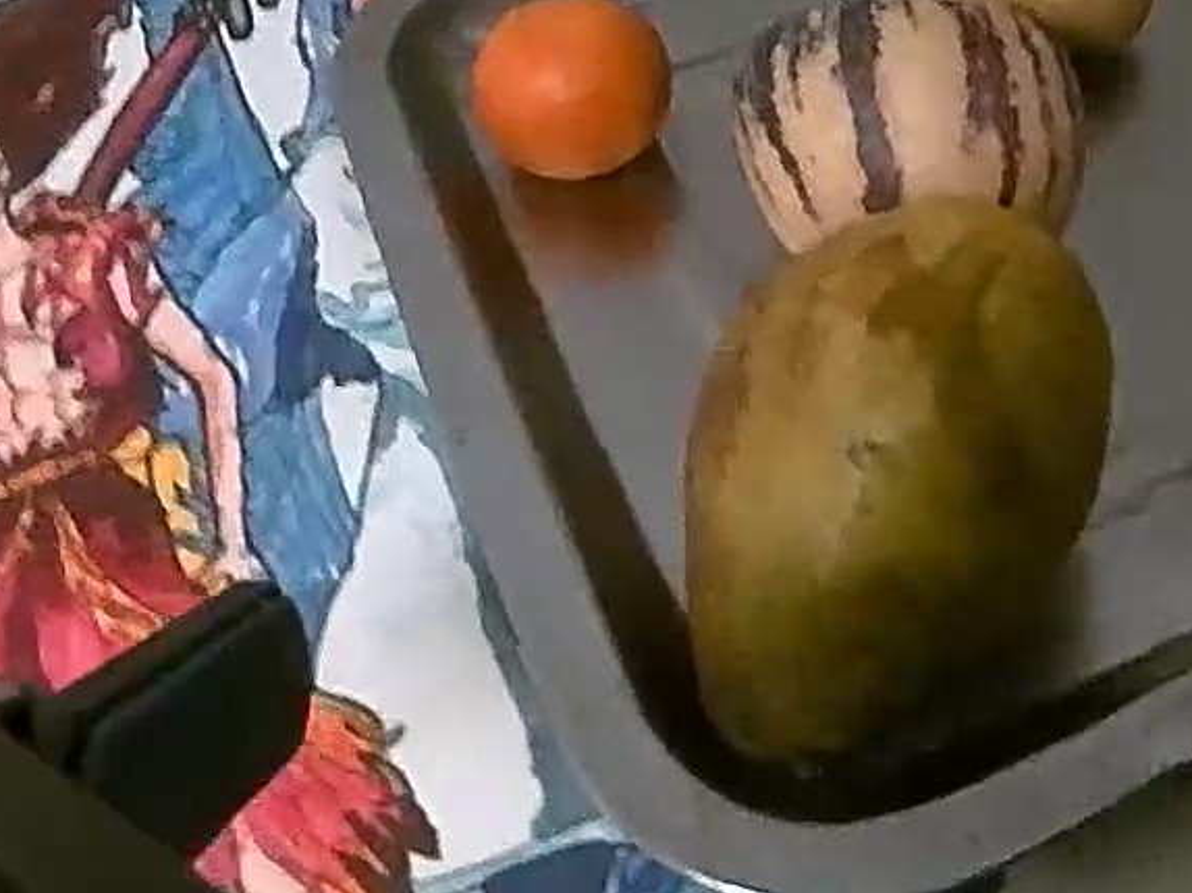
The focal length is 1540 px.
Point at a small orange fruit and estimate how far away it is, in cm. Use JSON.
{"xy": [572, 73], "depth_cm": 25.5}
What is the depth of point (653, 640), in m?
0.200
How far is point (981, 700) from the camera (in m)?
0.203
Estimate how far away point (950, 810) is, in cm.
17.7
